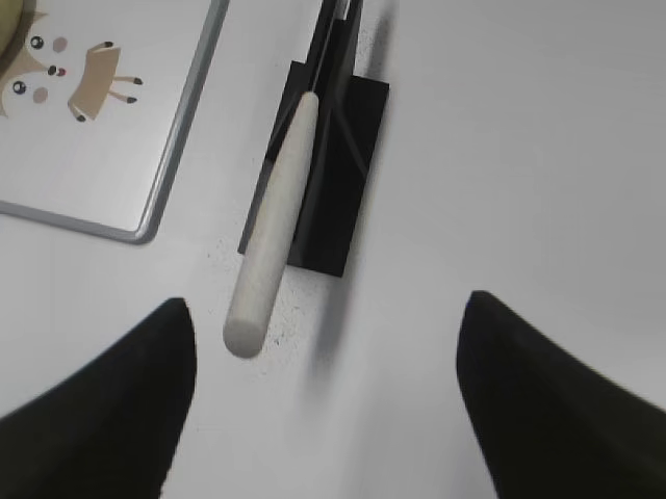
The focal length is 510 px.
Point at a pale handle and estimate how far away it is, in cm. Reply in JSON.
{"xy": [253, 301], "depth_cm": 22.0}
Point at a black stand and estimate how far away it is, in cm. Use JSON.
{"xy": [343, 191], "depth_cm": 38.1}
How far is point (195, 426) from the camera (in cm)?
35.4
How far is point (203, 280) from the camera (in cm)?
37.2
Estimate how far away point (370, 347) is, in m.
0.366
